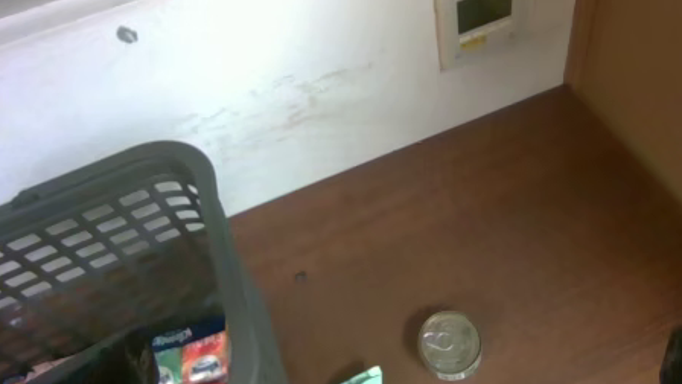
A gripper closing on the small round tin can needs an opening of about 7 centimetres.
